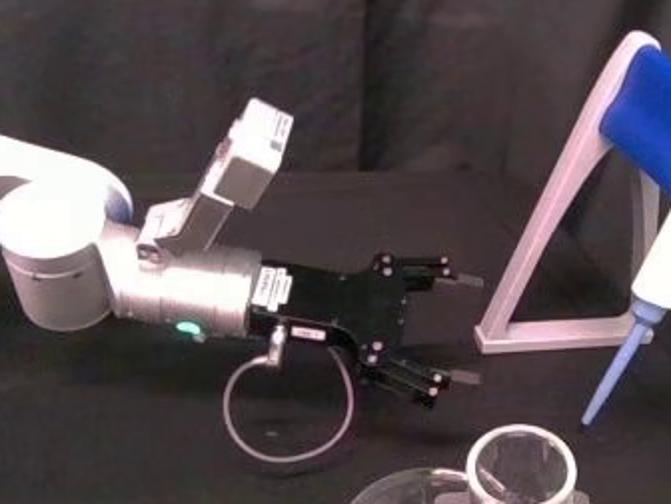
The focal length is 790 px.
Depth check: is pixel 510,85 in front of pixel 68,483 from the camera's point of view?
=> No
Taking depth into account, what's the distance between pixel 28,495 and pixel 336,299 in cm?
=> 22
What's the depth to pixel 336,299 in cm?
=> 51
distance from camera to pixel 304,285 in cm?
=> 51
Give the depth of pixel 192,323 relative to the camera. [cm]
=> 50
How far away does pixel 56,421 sit from the point where this was shot in cm?
=> 57
In three-dimensional space, how far apart are pixel 68,483 and pixel 304,285 in cm?
=> 19
In this picture, how far from the camera is pixel 28,495 in cm?
=> 51
